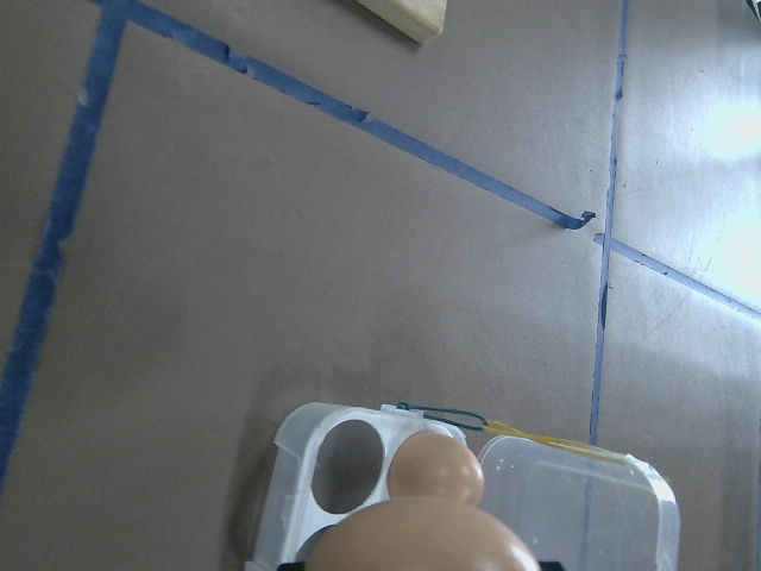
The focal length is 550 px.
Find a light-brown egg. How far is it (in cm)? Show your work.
Position in the image: (432, 464)
Endpoints: (391, 463), (482, 471)
Size in the image = √((482 - 391)² + (471 - 463)²) = 91 px
Real size ≈ 4.5 cm
Distance = focal length · real size / size in the image = 550 · 4.5 / 91 = 27.2 cm
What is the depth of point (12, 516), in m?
0.197
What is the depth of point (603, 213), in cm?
47.1
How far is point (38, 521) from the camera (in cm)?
20.2
